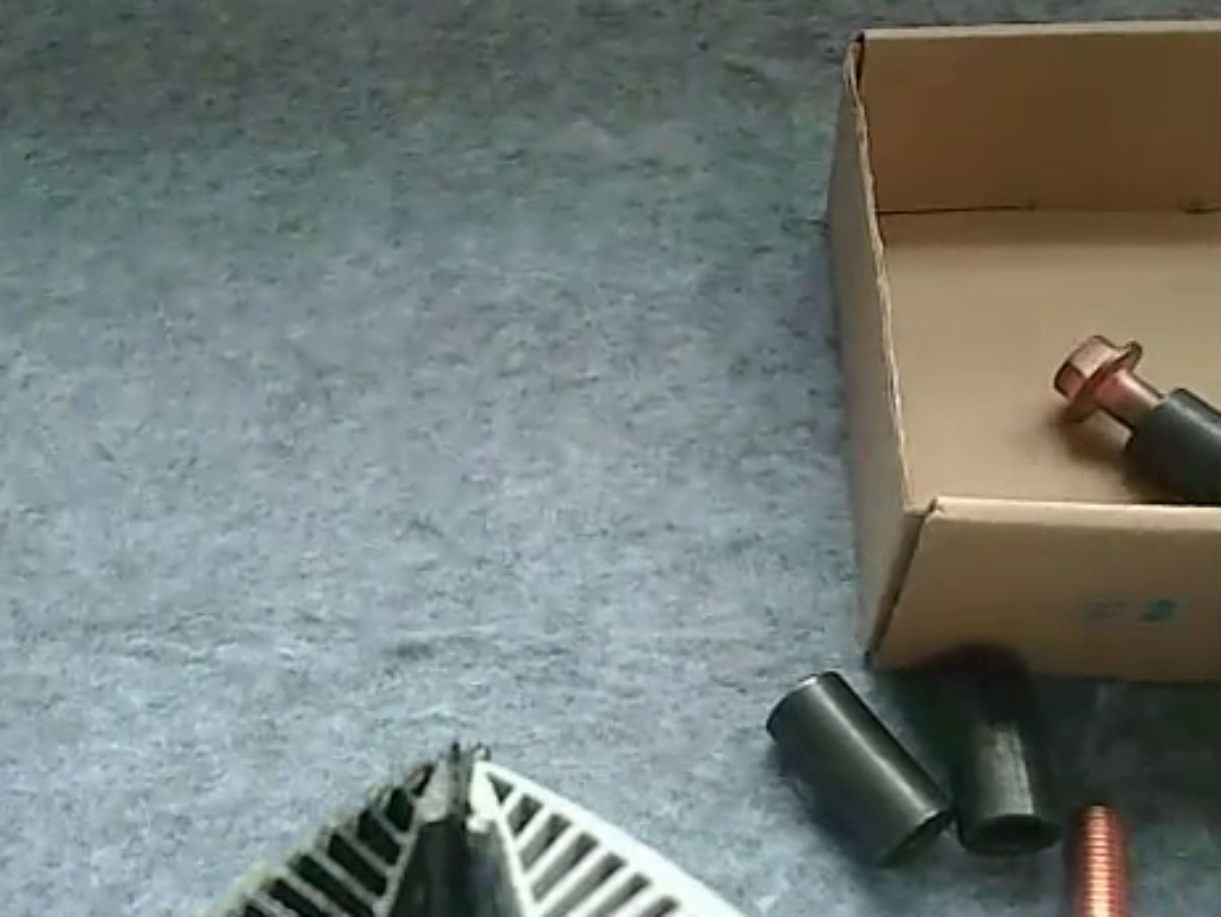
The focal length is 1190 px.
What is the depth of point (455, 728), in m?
0.245
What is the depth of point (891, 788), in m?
0.213
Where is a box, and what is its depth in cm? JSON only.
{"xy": [1042, 188], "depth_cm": 31.4}
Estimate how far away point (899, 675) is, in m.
0.244
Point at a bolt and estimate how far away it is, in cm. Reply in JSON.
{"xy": [1100, 379], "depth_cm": 26.4}
